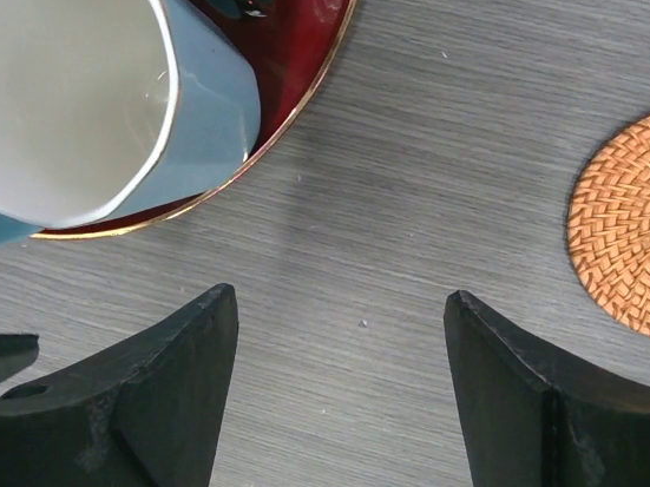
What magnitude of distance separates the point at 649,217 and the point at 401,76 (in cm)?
12.9

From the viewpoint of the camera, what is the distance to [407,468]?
0.264m

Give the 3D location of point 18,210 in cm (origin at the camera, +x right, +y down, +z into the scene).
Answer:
(-8.6, -0.9, 14.7)

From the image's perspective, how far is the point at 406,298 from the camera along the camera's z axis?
250 millimetres

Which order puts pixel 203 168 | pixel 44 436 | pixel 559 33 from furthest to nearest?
1. pixel 559 33
2. pixel 203 168
3. pixel 44 436

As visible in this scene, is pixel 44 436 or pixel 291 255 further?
pixel 291 255

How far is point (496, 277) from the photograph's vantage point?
0.789 feet

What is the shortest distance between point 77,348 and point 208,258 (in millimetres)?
94

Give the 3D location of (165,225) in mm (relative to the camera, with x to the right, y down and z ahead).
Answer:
(-82, -9, 267)

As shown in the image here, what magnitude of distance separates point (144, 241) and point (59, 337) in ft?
0.254

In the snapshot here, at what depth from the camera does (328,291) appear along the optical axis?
25.7 cm

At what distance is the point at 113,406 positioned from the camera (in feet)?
0.245

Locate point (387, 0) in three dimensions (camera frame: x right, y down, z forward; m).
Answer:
(0.029, -0.111, 0.231)

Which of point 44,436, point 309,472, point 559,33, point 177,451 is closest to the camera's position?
point 44,436

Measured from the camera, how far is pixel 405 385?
0.843 feet

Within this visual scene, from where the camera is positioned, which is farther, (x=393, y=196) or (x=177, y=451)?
(x=393, y=196)

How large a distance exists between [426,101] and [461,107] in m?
0.016

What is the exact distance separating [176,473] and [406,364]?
0.170 m

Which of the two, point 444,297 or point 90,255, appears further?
point 90,255

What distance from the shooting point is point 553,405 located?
70mm

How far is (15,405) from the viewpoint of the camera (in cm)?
6.7

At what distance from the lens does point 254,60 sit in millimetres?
238

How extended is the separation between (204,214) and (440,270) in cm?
12.1
